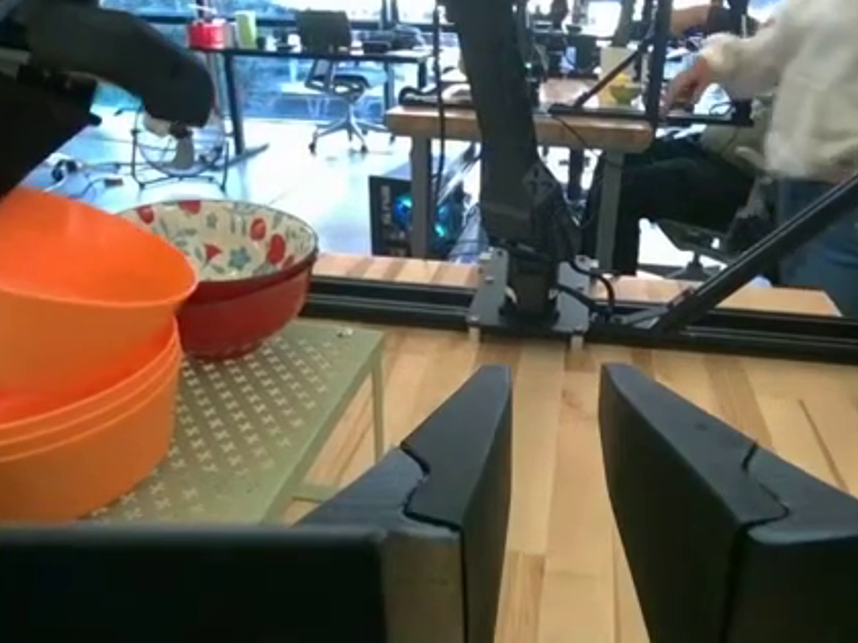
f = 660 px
Looking down the gripper's axis, the fingertips are behind the plain orange mini bowl at <11, 307> by 11.5 centimetres.
The left-right offset of the plain orange mini bowl at <11, 307> with respect to the end effector is 18.1 centimetres to the left.
